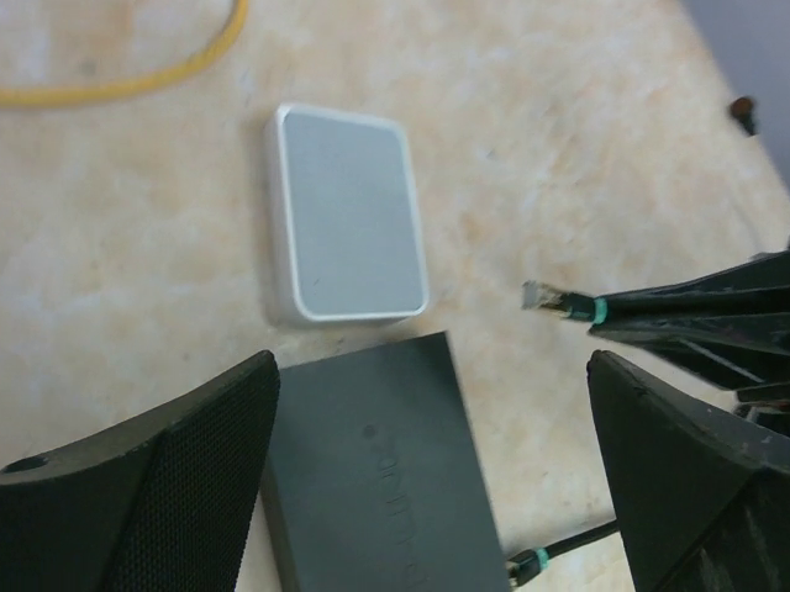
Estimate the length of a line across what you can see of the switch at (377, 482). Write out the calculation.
True size ≈ 10.1 cm
Edge pixels: (264, 508), (478, 460)
Apparent size = √((478 − 264)² + (508 − 460)²) = 219 px
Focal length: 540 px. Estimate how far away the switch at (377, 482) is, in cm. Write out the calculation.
Distance from the camera = focal length × true size ÷ apparent size = 540 × 10.1 ÷ 219 = 24.9 cm
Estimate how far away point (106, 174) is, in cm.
22.1
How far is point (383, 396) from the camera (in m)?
0.241
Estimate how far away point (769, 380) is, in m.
0.233
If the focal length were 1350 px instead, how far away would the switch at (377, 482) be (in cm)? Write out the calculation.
Distance from the camera = focal length × true size ÷ apparent size = 1350 × 10.1 ÷ 219 = 62.3 cm
